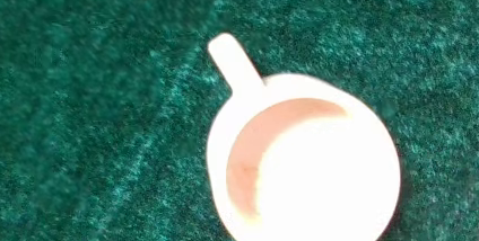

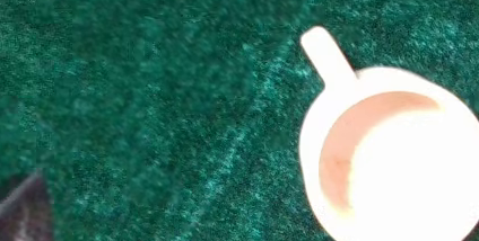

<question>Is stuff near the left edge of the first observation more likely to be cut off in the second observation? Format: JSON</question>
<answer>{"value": "no"}</answer>
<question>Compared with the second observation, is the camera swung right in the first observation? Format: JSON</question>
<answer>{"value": "yes"}</answer>
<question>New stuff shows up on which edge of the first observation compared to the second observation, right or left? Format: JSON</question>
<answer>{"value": "right"}</answer>
